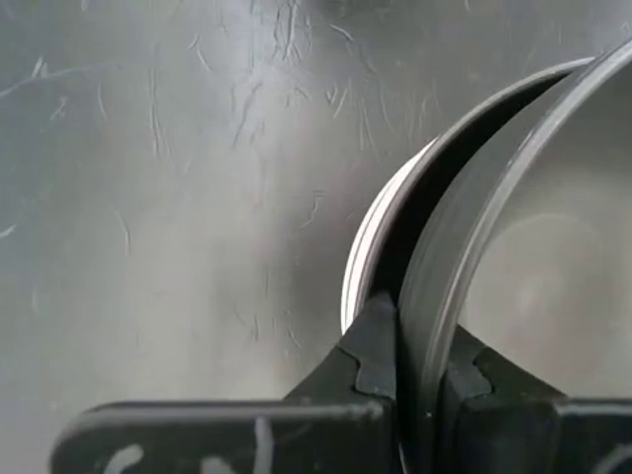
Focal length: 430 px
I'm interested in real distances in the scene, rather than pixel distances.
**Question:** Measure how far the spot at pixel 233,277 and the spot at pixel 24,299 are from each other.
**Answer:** 101 mm

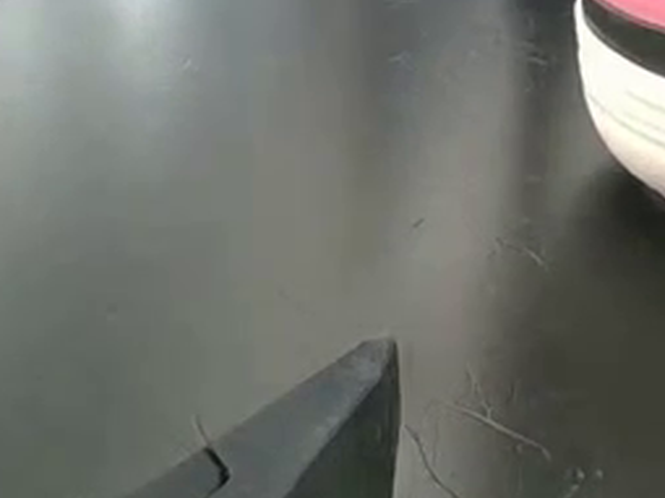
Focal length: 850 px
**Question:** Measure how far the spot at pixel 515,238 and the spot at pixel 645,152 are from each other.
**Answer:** 64 mm

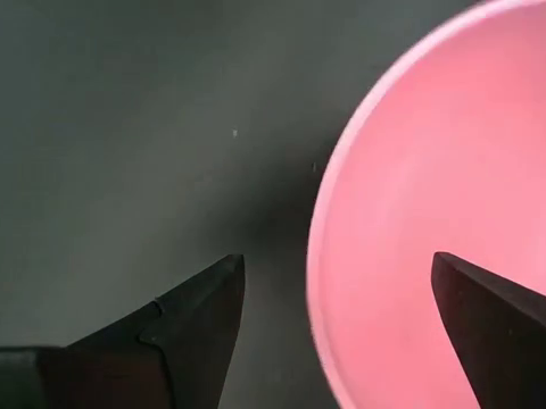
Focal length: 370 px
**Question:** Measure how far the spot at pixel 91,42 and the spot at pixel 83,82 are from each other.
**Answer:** 18 mm

